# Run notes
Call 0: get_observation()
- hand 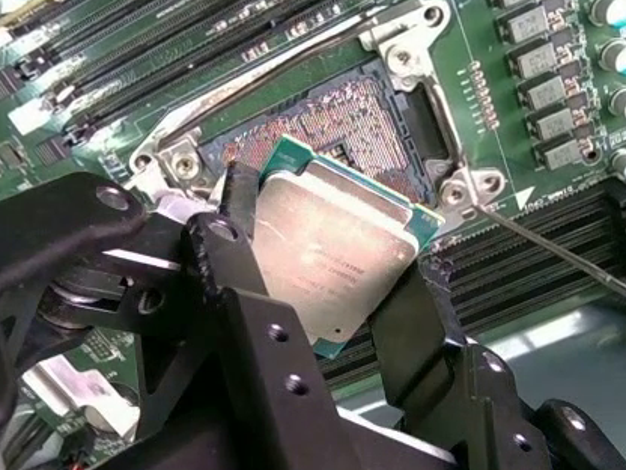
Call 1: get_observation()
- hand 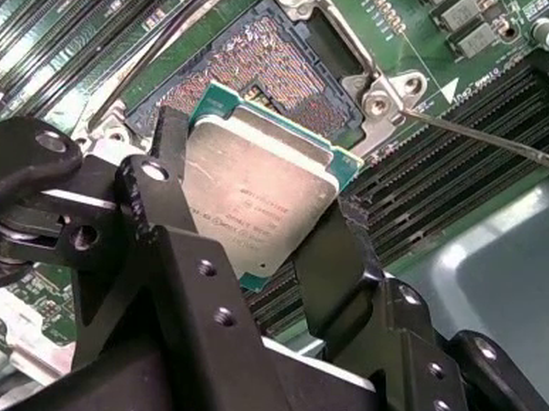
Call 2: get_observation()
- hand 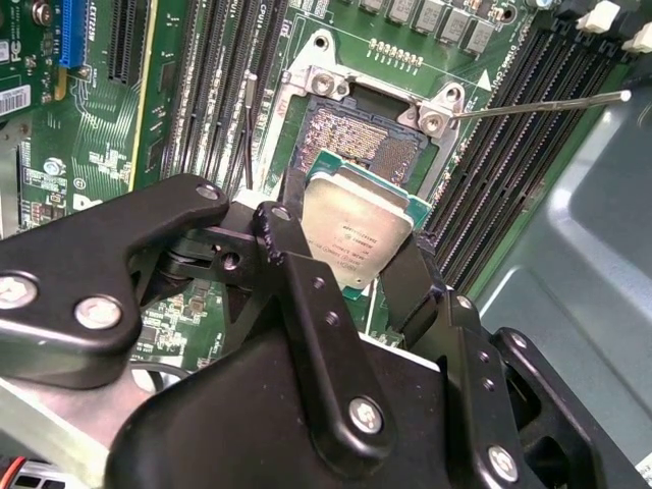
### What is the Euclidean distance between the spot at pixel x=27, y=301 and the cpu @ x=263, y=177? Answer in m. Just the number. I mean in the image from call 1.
0.126

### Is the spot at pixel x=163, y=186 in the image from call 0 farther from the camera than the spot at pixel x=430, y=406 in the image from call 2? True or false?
True.

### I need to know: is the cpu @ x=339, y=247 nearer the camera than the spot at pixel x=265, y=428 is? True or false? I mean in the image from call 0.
False.

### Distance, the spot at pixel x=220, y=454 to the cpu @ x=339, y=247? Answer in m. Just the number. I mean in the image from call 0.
0.077

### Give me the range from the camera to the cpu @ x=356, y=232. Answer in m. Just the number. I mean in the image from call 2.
0.145

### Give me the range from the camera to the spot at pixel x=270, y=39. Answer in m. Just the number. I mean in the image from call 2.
0.148

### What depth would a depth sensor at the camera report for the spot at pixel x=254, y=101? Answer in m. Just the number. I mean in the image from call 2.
0.159

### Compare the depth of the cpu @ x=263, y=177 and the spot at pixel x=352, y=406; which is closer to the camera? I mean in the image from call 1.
spot at pixel x=352, y=406

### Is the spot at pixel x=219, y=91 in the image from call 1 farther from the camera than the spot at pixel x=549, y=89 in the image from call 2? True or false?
False.

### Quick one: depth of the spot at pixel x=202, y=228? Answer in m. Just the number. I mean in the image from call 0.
0.113

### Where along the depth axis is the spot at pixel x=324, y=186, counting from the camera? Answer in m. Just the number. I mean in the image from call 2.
0.136

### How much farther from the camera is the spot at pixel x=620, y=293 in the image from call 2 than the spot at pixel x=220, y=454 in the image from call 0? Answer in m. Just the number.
0.068

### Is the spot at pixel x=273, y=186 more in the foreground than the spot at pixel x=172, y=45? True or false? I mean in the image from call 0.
True.

